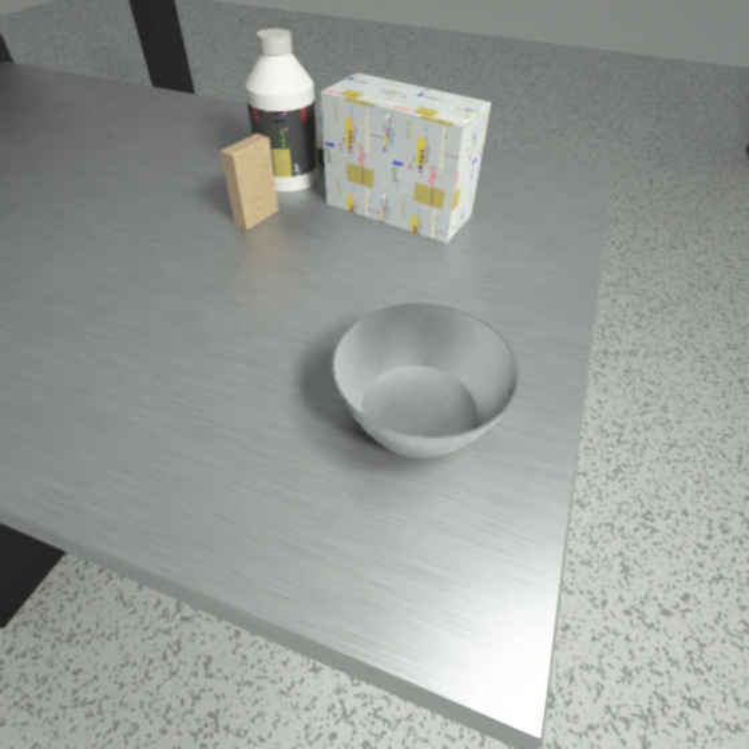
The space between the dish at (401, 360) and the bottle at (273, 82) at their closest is 25.6 centimetres.
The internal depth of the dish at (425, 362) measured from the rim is 4.2 centimetres.
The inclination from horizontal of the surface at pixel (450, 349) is 66 deg.
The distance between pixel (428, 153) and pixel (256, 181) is 15.7 centimetres.
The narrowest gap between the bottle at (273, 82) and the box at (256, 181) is 3.3 centimetres.
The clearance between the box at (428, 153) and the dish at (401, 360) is 14.6 centimetres.
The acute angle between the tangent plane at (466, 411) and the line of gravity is 90 deg.
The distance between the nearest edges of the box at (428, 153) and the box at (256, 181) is 4.9 centimetres.
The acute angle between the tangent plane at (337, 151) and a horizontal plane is 90 deg.
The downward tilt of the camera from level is 47 deg.
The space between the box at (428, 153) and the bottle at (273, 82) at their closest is 3.5 centimetres.
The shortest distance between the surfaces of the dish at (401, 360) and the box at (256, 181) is 20.4 centimetres.
